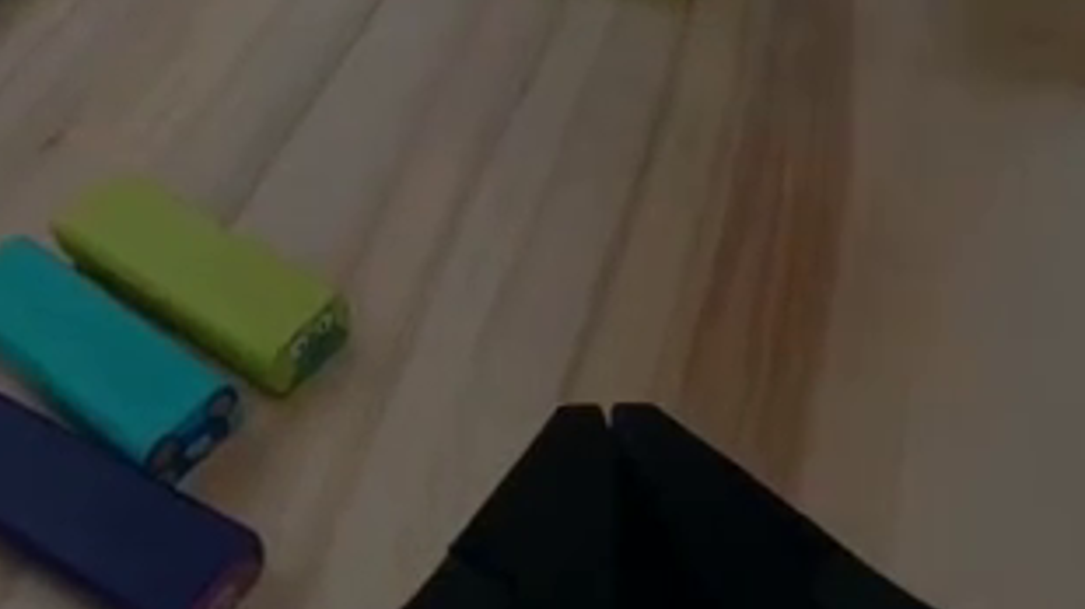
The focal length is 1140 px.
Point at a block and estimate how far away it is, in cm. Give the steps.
Location: (120, 334)
Opposite edges: (54, 407), (127, 304)
Size in the image = √((127 - 54)² + (407 - 304)²) = 126 px
True size ≈ 2.6 cm
Distance = focal length · true size / size in the image = 1140 · 2.6 / 126 = 23.5 cm
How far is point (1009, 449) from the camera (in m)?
0.225
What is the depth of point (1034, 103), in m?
0.297
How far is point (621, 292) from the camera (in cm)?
26.1
